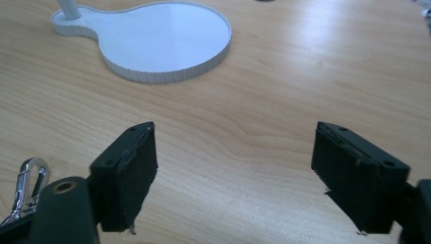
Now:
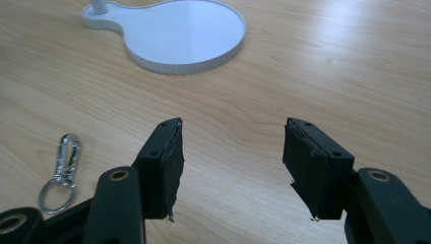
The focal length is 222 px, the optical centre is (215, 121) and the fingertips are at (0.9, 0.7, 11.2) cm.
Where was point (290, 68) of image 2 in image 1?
[280, 73]
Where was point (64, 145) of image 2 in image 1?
[26, 173]
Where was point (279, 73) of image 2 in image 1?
[269, 78]
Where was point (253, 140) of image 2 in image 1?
[247, 154]
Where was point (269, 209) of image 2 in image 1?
[270, 234]
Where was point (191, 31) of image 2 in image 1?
[173, 35]
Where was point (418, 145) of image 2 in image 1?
[420, 151]
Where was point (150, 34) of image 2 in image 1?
[128, 39]
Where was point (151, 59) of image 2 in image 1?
[130, 67]
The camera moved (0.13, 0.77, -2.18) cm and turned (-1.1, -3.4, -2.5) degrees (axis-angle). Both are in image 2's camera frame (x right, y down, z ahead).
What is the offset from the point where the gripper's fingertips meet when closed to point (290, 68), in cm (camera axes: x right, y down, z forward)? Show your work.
Match in image 1: (280, 73)
Lens distortion: small
Corrected for the turn = (280, 73) rotated by (1.1, 3.4, 2.5) degrees = (297, 71)
Shift in x = 297 - 290 = 7 px, too small to triangulate
Depth ≈ 27.4 cm
Right of the camera = (x - centre x) * depth / focal length = (290 - 215) * 27.4 / 222 = 9.3 cm
Down from the camera = (y - centre y) * depth / focal length = (68 - 121) * 27.4 / 222 = -6.5 cm
From the fingertips = (right, down, depth) - fingertips = (9.3, -6.5, 27.4) - (0.9, 0.7, 11.2) = (8.4, -7.2, 16.2) cm
Is that point where the fingertips would close? no
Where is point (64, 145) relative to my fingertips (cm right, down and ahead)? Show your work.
Match in image 1: (26, 173)
Lens distortion: small
Corrected for the turn = (26, 173) rotated by (1.1, 3.4, 2.5) degrees = (46, 159)
Shift in x = 46 - 64 = -18 px
Pixels from centre = 46 - 215 = -169 px
Depth = (focal length * move right - pixels from centre * move ahead) / shift = (222 * 0.13 - (-169) * (-2.18)) / (-18) = (28.86 - 368.42) / (-18) = -339.56 / (-18) = 18.9 cm
Right of the camera = (x - centre x) * depth / focal length = (64 - 215) * 18.9 / 222 = -12.9 cm
Down from the camera = (y - centre y) * depth / focal length = (145 - 121) * 18.9 / 222 = 2.0 cm
From the fingertips = (right, down, depth) - fingertips = (-12.9, 2.0, 18.9) - (0.9, 0.7, 11.2) = (-13.8, 1.3, 7.7) cm
Is that point where the fingertips would close? no
